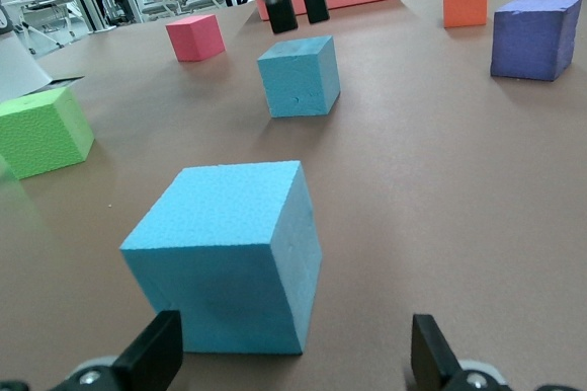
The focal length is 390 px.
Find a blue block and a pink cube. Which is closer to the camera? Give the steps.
Blue block: at (226, 252), depth ≈ 13.9 cm
Pink cube: at (196, 40), depth ≈ 63.3 cm
Depths: 13.9 < 63.3
Closer: blue block
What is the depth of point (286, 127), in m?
0.368
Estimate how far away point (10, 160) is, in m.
0.352
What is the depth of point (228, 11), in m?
1.060
